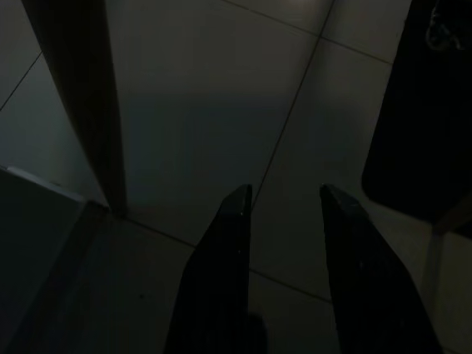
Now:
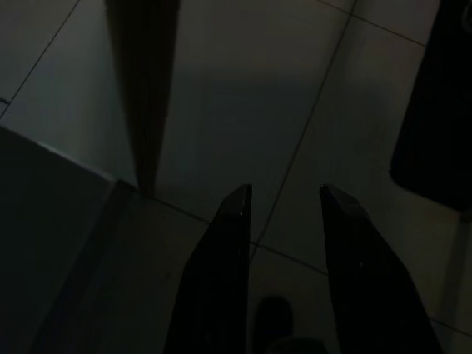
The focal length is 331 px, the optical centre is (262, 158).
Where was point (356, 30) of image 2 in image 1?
[325, 51]
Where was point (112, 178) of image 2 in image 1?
[82, 199]
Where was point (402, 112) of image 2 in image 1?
[371, 128]
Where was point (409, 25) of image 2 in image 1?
[376, 45]
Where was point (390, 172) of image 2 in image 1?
[361, 186]
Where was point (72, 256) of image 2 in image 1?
[40, 278]
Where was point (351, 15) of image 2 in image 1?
[320, 37]
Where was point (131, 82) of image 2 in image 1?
[77, 102]
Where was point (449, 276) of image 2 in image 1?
[423, 289]
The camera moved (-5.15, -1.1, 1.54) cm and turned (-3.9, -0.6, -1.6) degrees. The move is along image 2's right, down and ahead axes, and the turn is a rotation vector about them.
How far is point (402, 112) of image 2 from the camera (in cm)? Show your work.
In image 1: (371, 128)
Lens distortion: small
Corrected for the turn = (371, 128) rotated by (3.9, 0.6, 1.6) degrees = (377, 108)
Shift in x = 377 − 402 = -25 px
Pixels from centre = 377 − 262 = 115 px
Depth = (focal length × move right − pixels from centre × move ahead) / shift = (331 × (-5.15) − 115 × 1.54) / (-25) = (-1704.65 − 177.1) / (-25) = -1881.75 / (-25) = 75.3 cm
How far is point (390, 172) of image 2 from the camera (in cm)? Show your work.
In image 1: (361, 186)
Lens distortion: small
Corrected for the turn = (361, 186) rotated by (3.9, 0.6, 1.6) degrees = (364, 166)
Shift in x = 364 − 390 = -26 px
Pixels from centre = 364 − 262 = 102 px
Depth = (focal length × move right − pixels from centre × move ahead) / shift = (331 × (-5.15) − 102 × 1.54) / (-26) = (-1704.65 − 157.08) / (-26) = -1861.73 / (-26) = 71.6 cm
